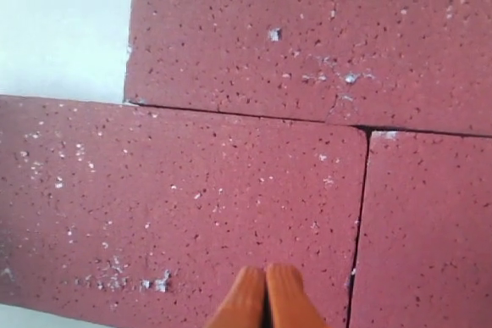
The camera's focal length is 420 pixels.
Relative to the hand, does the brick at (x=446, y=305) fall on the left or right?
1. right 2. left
1. right
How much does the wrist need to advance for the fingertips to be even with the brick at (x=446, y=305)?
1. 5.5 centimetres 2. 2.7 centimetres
1. 5.5 centimetres
